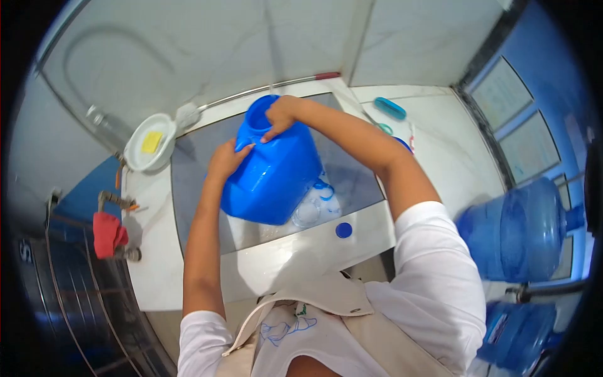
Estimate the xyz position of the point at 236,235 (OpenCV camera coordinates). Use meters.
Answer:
(-0.319, 0.220, 0.832)

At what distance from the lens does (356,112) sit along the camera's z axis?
58.8 centimetres

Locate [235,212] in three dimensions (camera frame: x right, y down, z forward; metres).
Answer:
(-0.170, 0.058, 0.446)

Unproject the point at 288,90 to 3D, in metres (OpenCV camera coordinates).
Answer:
(-0.059, -0.329, 0.595)

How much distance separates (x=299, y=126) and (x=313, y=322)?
1.319 feet

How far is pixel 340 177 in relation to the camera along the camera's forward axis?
0.91m

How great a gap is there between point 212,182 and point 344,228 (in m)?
0.32

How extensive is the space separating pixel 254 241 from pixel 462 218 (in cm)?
83.7

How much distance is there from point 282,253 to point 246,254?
92 mm

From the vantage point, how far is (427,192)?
0.687 ft

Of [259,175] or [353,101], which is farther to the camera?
[353,101]

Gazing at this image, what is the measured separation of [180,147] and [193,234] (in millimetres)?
407

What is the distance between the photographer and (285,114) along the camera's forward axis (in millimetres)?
381

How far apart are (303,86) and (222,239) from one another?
2.455ft

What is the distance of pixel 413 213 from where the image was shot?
0.19 metres

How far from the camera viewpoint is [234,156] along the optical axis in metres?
0.41

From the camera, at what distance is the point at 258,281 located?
424mm

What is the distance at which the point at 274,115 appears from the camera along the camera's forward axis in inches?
15.50

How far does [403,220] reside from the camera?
0.20 metres
